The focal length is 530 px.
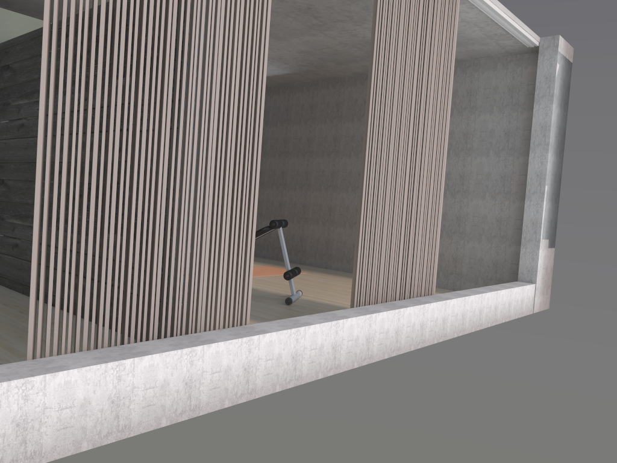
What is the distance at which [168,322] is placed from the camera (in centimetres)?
241

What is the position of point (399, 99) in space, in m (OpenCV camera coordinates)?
(0.62, -0.91, 3.68)

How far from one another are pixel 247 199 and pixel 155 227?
54 centimetres

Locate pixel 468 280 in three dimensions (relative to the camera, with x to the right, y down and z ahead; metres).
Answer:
(1.91, 0.59, 6.37)

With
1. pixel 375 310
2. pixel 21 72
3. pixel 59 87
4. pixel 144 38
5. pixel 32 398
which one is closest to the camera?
pixel 32 398

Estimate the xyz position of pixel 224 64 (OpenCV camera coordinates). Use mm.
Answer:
(-397, -789, 2522)

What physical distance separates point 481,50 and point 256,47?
4103 mm

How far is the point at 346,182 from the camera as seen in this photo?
7.57 metres

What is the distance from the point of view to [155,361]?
213cm

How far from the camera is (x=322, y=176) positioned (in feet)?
25.8

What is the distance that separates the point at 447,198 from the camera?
6.56 m

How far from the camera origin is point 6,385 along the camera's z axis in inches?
67.5

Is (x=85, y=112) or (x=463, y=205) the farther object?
(x=463, y=205)

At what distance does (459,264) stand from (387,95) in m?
3.42

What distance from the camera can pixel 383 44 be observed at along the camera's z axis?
349 cm

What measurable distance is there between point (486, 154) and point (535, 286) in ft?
5.41

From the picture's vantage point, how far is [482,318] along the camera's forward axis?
4574mm

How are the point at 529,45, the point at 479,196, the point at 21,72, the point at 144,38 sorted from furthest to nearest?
the point at 479,196 → the point at 529,45 → the point at 21,72 → the point at 144,38

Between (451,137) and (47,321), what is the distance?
5.50 metres

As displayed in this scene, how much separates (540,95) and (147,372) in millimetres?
4996

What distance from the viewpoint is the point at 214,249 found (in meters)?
2.62

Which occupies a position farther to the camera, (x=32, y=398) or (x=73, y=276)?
(x=73, y=276)

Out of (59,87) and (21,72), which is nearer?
(59,87)
